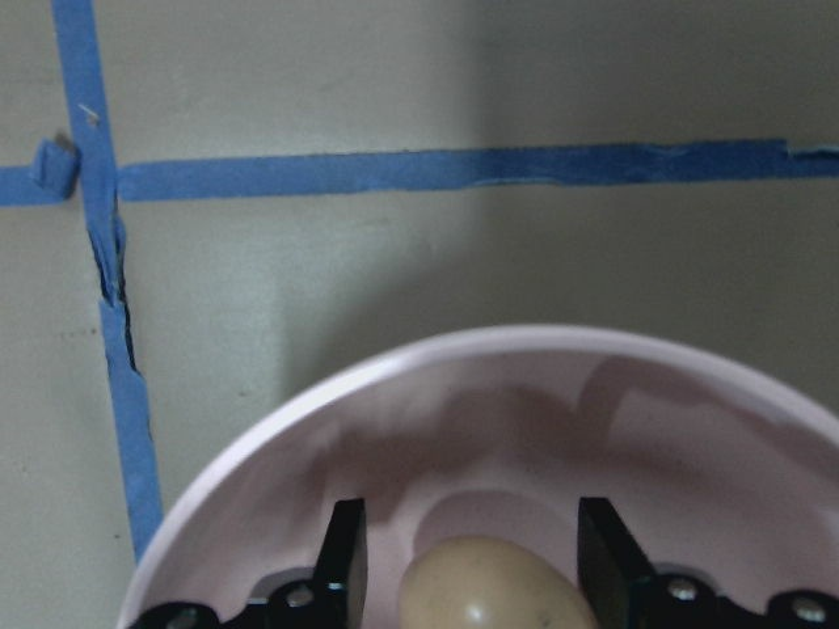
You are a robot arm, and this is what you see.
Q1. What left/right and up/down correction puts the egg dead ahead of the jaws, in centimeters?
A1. Right: 0.4 cm and down: 0.7 cm

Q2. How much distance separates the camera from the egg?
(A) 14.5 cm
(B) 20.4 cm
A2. A

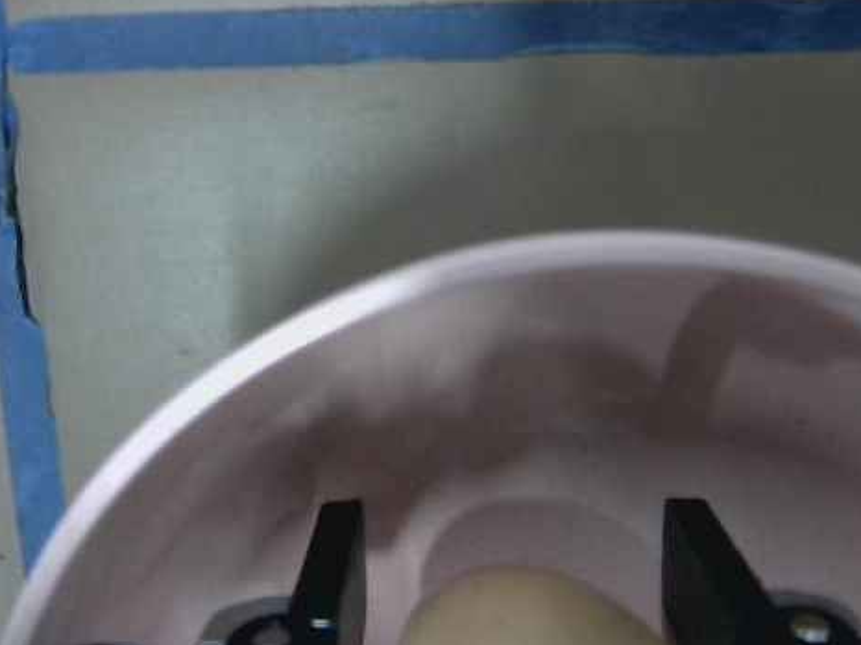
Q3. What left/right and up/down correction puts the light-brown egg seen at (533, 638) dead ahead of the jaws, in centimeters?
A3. Right: 0.3 cm and down: 0.9 cm

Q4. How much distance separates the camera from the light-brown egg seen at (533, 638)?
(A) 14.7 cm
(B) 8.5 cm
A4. A

